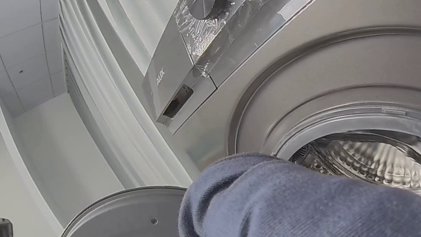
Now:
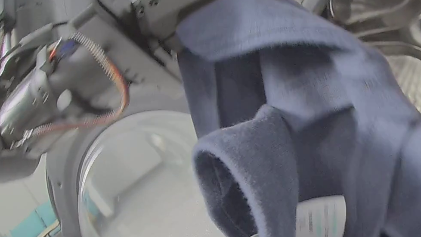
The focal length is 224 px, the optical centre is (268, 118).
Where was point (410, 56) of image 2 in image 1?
[384, 141]
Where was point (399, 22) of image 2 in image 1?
hidden
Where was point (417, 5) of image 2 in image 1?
hidden
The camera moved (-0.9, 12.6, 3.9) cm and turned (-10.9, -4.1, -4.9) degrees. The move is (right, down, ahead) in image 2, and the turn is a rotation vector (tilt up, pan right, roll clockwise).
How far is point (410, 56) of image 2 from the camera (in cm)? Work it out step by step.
Match in image 1: (384, 141)
Lens distortion: too large to triangulate
Estimated depth ≈ 43.9 cm
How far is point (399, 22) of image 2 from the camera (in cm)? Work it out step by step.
Match in image 1: hidden, so can't triangulate
Estimated depth ≈ 41.4 cm
